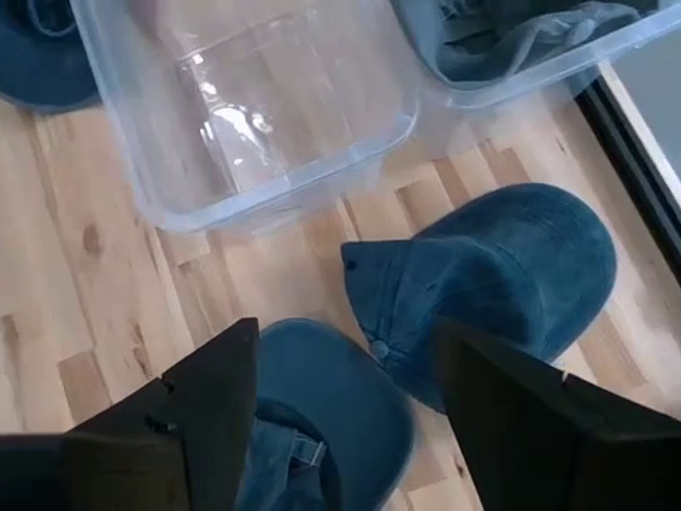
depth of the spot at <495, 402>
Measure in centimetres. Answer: 7.9 centimetres
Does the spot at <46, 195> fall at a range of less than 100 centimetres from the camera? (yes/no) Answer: yes
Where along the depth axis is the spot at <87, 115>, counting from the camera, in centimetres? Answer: 46.0 centimetres
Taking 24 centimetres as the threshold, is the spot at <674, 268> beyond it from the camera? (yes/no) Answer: yes
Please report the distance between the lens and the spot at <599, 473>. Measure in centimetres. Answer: 5.7 centimetres
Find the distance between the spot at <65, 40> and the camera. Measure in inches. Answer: 18.0 inches
